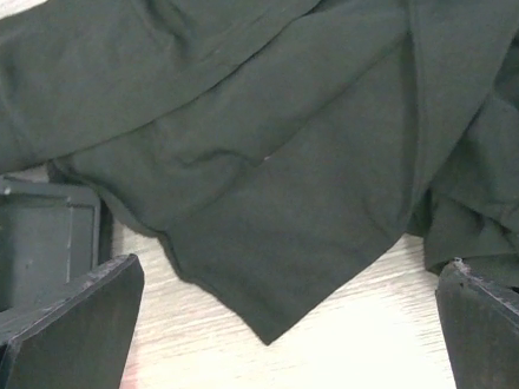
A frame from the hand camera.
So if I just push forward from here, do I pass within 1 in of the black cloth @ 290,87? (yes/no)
No
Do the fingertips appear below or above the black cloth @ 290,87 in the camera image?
Below
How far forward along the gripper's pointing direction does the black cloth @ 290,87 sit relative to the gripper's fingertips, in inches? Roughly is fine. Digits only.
7
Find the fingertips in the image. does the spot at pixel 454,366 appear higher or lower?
Lower
